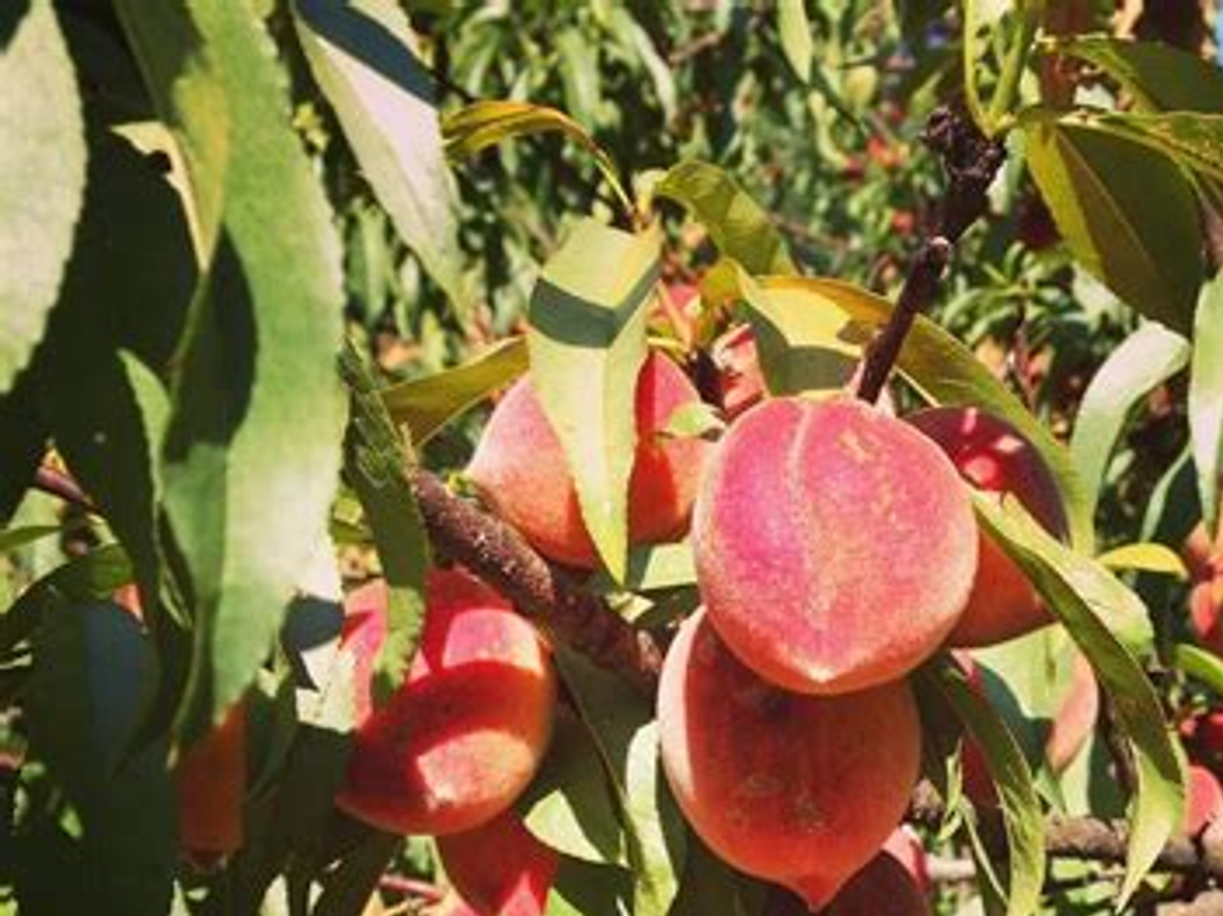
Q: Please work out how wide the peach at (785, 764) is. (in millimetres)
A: approximately 61mm
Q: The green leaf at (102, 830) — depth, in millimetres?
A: approximately 612mm
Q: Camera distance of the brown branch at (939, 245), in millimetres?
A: approximately 589mm
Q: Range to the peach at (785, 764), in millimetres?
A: approximately 638mm
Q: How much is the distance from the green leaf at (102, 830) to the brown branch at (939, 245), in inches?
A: approximately 8.5in
